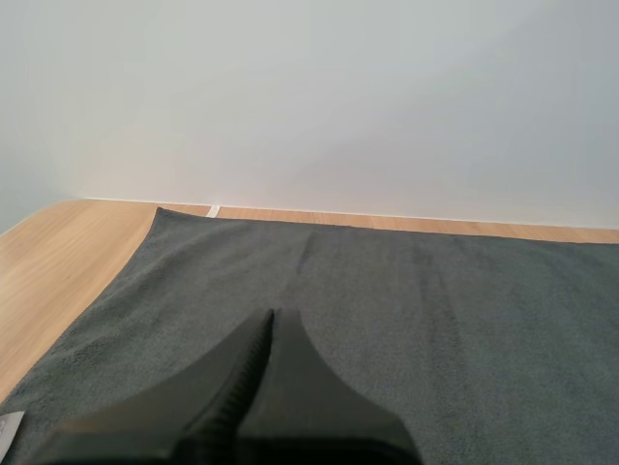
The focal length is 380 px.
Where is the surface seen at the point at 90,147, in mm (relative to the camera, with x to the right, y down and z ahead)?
(-279, -102, 462)

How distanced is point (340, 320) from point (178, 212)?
25.1 centimetres

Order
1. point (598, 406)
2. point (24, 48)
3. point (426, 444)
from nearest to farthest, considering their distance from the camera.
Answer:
1. point (426, 444)
2. point (598, 406)
3. point (24, 48)

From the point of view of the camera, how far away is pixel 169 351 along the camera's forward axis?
281 mm

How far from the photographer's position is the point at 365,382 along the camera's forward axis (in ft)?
0.868

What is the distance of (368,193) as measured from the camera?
480 millimetres

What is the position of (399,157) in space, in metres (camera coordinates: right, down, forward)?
(0.101, -0.088, 0.453)

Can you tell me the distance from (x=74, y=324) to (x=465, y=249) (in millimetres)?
390

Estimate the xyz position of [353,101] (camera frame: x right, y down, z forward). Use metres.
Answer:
(0.042, -0.145, 0.422)

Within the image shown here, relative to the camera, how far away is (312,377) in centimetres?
7.4

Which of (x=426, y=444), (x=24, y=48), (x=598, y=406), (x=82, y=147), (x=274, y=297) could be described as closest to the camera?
(x=426, y=444)

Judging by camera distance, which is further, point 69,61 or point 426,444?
point 69,61

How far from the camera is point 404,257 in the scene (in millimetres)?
407

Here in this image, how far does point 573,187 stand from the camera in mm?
464

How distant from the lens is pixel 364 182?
0.473 metres

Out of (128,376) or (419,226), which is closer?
(128,376)

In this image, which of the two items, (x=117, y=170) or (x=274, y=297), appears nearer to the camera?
(x=274, y=297)

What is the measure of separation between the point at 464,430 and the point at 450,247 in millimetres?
227

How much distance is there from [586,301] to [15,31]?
0.642 metres

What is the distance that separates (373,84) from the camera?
1.350 ft

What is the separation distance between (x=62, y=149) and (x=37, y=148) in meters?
0.032

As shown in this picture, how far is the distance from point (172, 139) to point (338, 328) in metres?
0.306

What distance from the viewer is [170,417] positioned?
0.184ft
